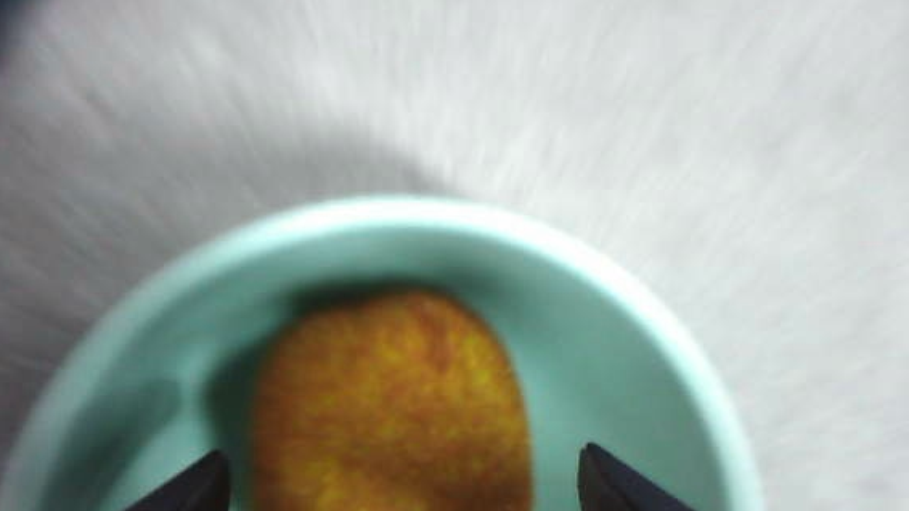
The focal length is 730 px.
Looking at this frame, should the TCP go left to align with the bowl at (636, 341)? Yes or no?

no

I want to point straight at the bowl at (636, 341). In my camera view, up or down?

up

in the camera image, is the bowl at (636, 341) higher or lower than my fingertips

higher

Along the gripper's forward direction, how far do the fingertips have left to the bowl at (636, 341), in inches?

0.4 inches

